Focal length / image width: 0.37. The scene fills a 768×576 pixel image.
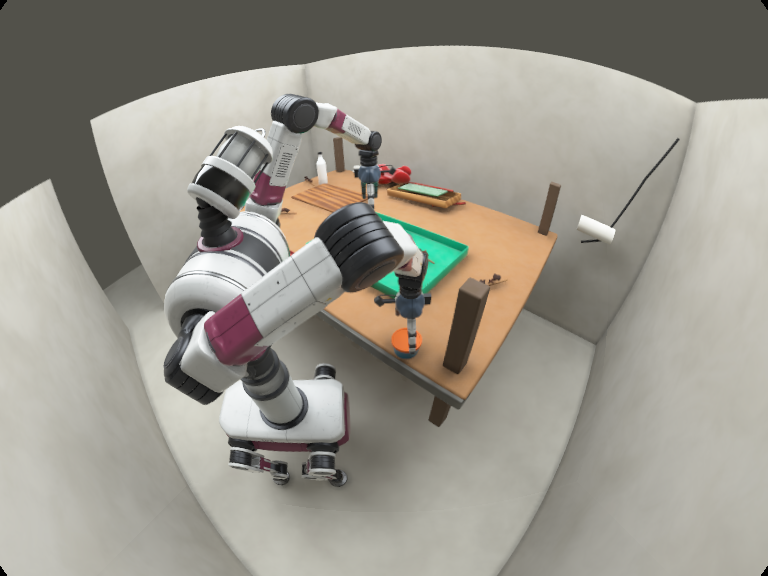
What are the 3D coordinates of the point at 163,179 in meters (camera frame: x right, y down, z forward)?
(-1.800, -0.886, 1.727)

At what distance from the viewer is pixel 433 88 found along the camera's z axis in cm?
163.8

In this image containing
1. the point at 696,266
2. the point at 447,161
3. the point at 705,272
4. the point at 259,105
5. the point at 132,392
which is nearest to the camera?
the point at 705,272

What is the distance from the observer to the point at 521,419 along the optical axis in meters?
1.43

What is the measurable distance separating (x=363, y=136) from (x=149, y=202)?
2070mm

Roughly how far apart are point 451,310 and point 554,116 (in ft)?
4.39

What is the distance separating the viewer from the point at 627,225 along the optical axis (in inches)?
49.62

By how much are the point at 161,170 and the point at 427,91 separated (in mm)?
2153

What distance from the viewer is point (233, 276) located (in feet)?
1.50

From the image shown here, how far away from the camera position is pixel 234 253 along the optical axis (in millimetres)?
495

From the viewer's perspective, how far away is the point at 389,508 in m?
1.10

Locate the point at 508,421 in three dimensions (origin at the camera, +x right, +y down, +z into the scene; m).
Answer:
(0.723, 0.775, 1.426)

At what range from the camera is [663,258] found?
96.9 cm

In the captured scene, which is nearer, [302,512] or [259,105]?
[302,512]

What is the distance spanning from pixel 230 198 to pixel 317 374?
89.6 centimetres

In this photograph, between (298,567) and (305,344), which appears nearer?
(298,567)

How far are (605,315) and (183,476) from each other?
9.683 feet

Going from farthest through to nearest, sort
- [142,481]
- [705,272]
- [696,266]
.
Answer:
1. [142,481]
2. [696,266]
3. [705,272]

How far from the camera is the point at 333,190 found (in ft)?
6.32

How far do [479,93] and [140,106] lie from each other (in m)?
2.46

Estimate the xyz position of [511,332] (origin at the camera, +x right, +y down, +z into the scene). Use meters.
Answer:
(0.940, 0.328, 1.947)

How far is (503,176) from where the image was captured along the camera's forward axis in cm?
169.8

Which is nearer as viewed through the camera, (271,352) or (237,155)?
(237,155)
